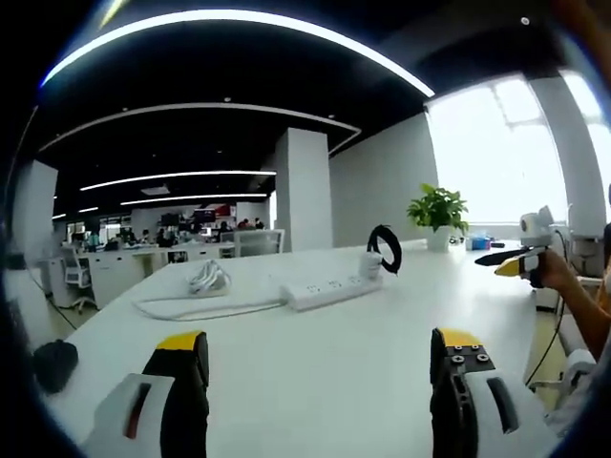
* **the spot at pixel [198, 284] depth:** 38.8 cm
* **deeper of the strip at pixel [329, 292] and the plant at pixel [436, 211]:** the plant
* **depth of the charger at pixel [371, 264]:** 39.4 cm
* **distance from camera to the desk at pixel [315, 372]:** 15.8 cm
